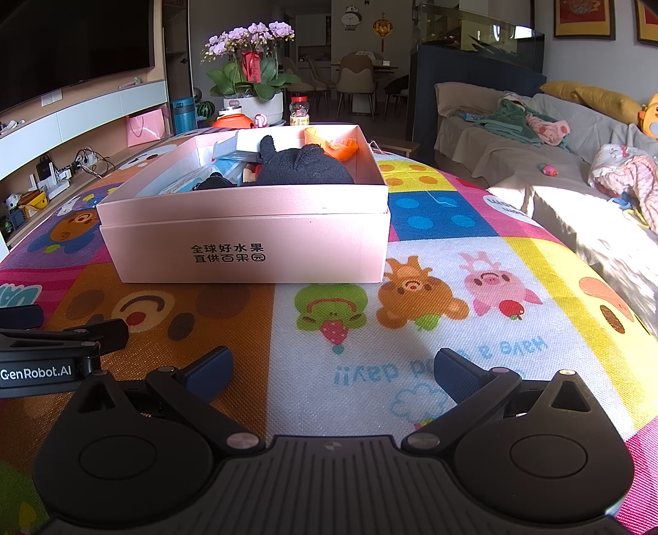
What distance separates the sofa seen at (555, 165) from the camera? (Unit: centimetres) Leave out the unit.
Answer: 80.3
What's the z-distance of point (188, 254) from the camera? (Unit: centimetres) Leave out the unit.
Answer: 18.3
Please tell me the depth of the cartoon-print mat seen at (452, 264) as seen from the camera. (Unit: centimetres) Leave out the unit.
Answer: 20.9
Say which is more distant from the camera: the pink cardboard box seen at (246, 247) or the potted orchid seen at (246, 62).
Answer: potted orchid
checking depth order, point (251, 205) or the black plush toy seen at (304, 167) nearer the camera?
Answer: point (251, 205)
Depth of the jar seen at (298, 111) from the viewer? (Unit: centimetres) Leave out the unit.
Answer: 111.5
